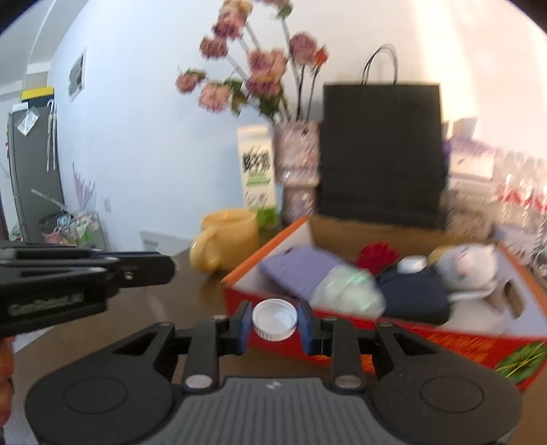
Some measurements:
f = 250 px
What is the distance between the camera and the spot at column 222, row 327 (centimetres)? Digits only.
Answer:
9.6
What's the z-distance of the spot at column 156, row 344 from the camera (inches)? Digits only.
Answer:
2.8
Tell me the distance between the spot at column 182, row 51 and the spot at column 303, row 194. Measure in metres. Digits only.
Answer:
0.746
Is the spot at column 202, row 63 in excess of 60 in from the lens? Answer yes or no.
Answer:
No.
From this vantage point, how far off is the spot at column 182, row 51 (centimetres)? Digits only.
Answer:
69.9
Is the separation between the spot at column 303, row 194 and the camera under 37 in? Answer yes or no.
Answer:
Yes.
